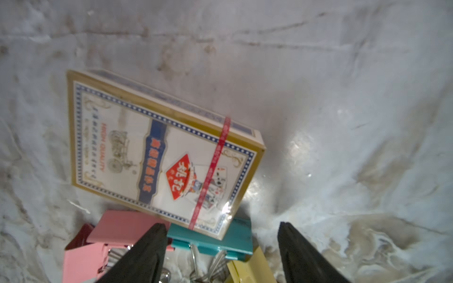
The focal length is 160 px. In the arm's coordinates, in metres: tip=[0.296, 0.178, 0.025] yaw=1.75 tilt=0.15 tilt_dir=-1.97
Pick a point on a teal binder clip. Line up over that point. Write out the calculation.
Teal binder clip: at (236, 244)
Where the gripper would land: (224, 231)
Error right in the picture ≈ 0.008 m
Error up in the picture ≈ -0.006 m
Picture right, in the arm's axes = (cos(yaw), sin(yaw)) = (cos(1.75), sin(1.75)) = (-0.178, 0.984)
Picture up, in the arm's axes = (-sin(yaw), cos(yaw)) = (-0.984, -0.178)
Move = error right × picture right + error up × picture up = 0.008 × (-0.178, 0.984) + (-0.006) × (-0.984, -0.178) = (0.004, 0.009) m
New position = tip + move = (0.296, 0.178) + (0.004, 0.009) = (0.300, 0.187) m
Length of the move = √(0.004² + 0.009²) = 0.010 m
Already lined up (within 0.02 m)? 0.010 < 0.02, so yes
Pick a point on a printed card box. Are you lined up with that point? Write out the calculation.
Printed card box: at (145, 139)
Where the gripper would land: (224, 231)
Error right in the picture ≈ -0.036 m
Error up in the picture ≈ 0.056 m
Picture right, in the arm's axes = (cos(yaw), sin(yaw)) = (cos(1.75), sin(1.75)) = (-0.178, 0.984)
Picture up, in the arm's axes = (-sin(yaw), cos(yaw)) = (-0.984, -0.178)
Move = error right × picture right + error up × picture up = -0.036 × (-0.178, 0.984) + 0.056 × (-0.984, -0.178) = (-0.049, -0.045) m
New position = tip + move = (0.296, 0.178) + (-0.049, -0.045) = (0.247, 0.133) m
Length of the move = √((-0.049)² + (-0.045)²) = 0.067 m
Lined up (within 0.02 m)? 0.067 ≥ 0.02, so no
